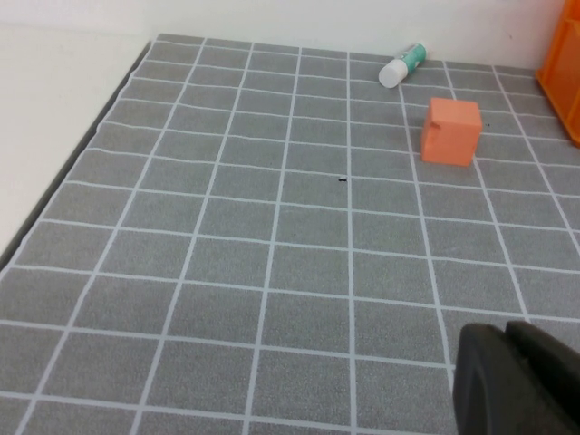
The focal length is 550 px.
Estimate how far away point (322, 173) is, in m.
0.419
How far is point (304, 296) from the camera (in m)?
0.322
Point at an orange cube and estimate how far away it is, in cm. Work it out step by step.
Position in the image: (454, 126)
Opposite edges: (448, 163), (456, 100)
Span in the image = √((456 - 448)² + (163 - 100)²) = 64 px
True span ≈ 4.9 cm
Depth = focal length · true span / span in the image = 550 · 4.9 / 64 = 42.1 cm
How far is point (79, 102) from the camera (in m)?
0.480
